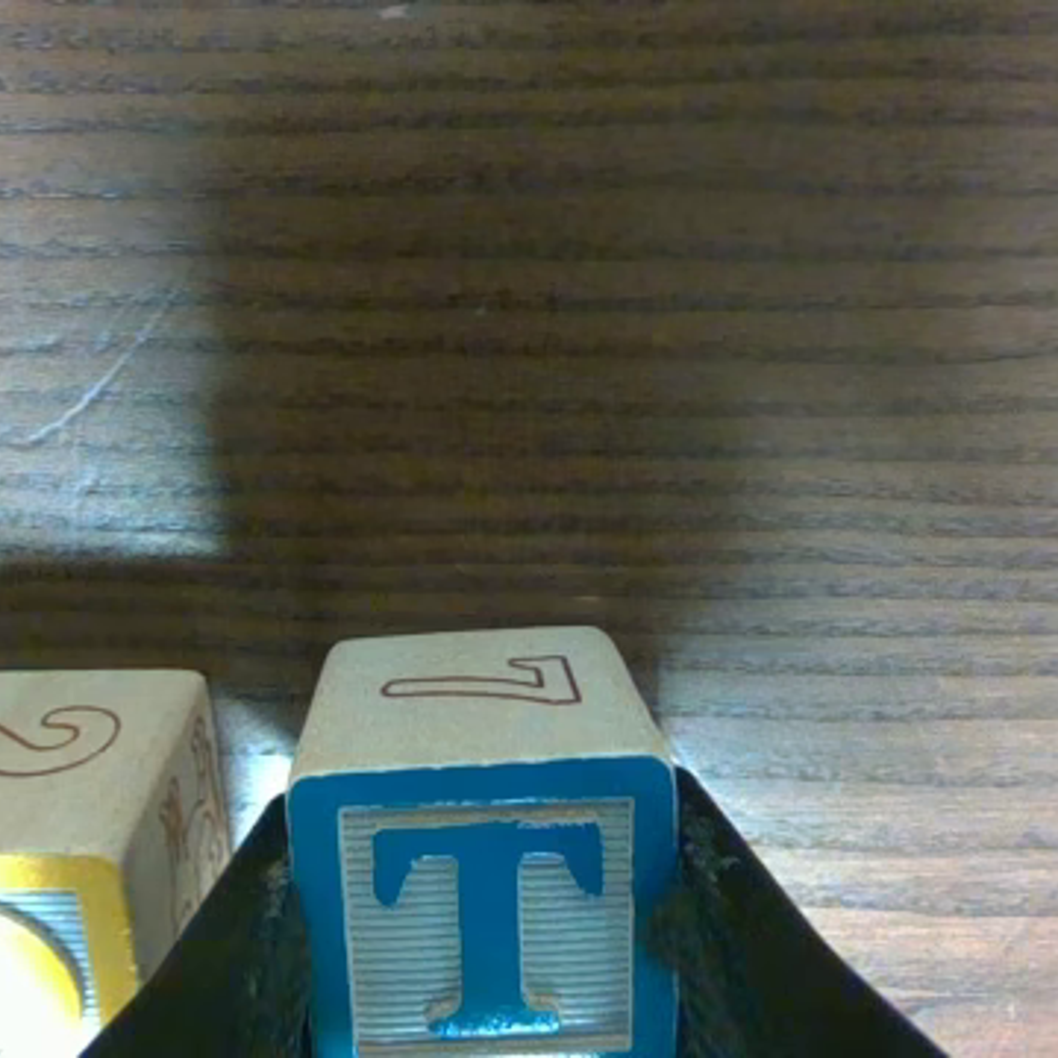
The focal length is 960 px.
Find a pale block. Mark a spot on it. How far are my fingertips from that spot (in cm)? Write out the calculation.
Where the fingertips would meet: pixel (453, 875), depth: about 9.5 cm
Pale block: pixel (480, 783), depth: about 7.5 cm
Forward = object depth - fingertip depth = 7.5 - 9.5 = -2.0 cm
Right of the fingertips: about 0.2 cm
Down from the fingertips: about -1.4 cm
Straight-line distance = sqrt(forward^2 + right^2 + down^2) = sqrt((-2.0)^2 + 0.2^2 + (-1.4)^2) = 2.4 cm
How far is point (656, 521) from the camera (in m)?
0.098
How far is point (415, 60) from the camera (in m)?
0.083
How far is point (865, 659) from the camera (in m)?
0.103
